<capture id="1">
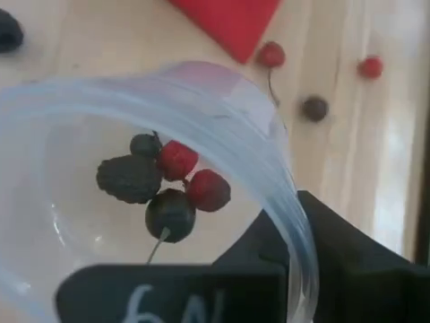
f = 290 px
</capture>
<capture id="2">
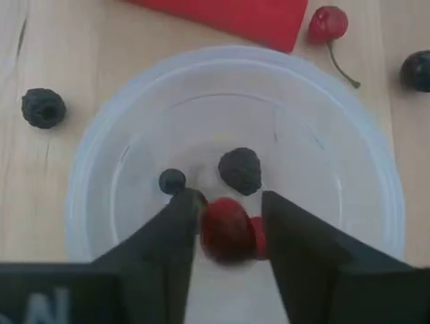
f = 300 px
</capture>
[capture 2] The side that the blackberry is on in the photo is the left.
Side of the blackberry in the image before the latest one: left.
